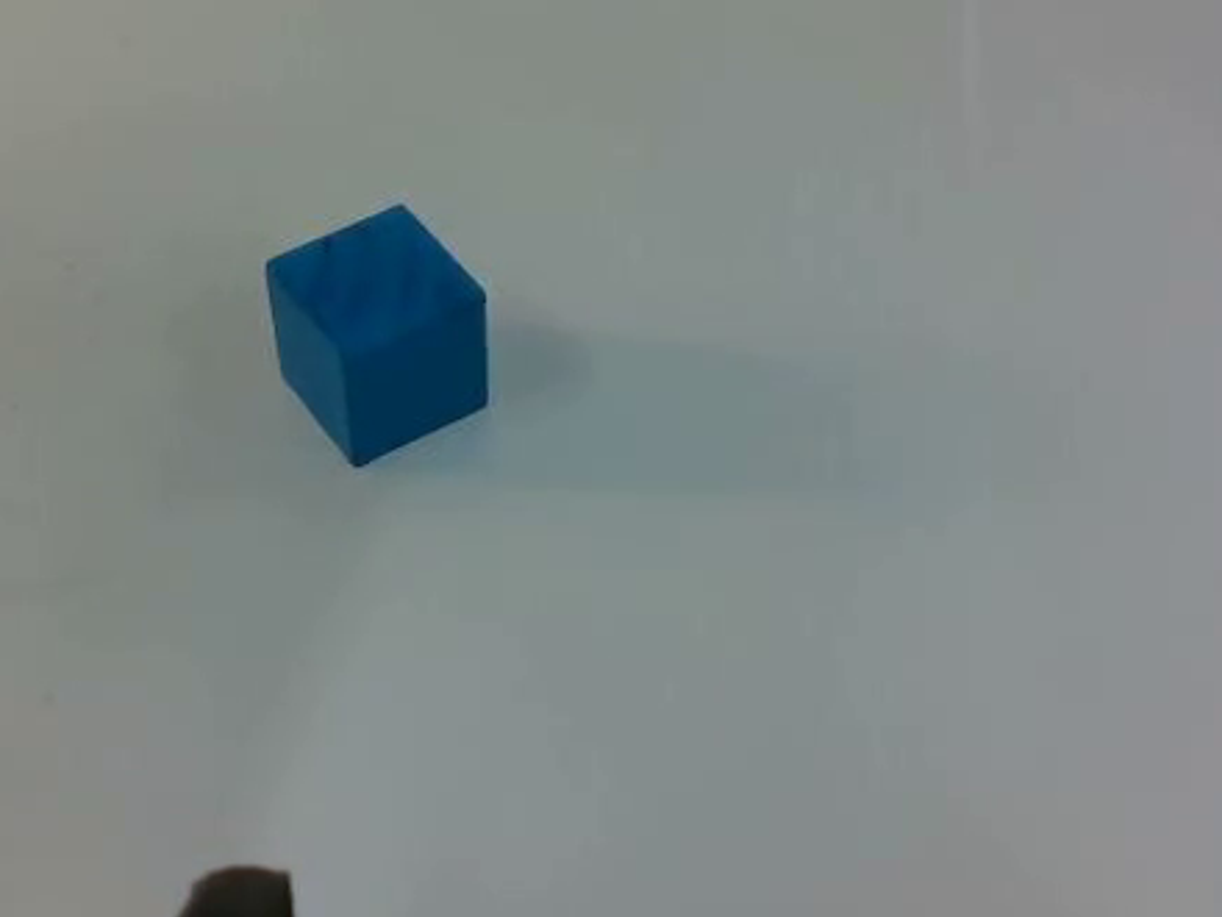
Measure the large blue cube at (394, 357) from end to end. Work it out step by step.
Real span: about 6.6 cm
Opposite edges: (336, 232), (429, 431)
Span in pixels = sqrt((429 - 336)^2 + (431 - 232)^2) = 220 px
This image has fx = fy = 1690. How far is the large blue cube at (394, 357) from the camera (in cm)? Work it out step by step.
Depth = focal length * real span / span in pixels = 1690 * 6.6 / 220 = 50.7 cm
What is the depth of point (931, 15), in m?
0.644
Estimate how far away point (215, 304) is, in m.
0.562
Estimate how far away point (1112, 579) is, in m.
0.468
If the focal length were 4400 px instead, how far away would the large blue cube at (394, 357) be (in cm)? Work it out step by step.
Depth = focal length * real span / span in pixels = 4400 * 6.6 / 220 = 132.0 cm
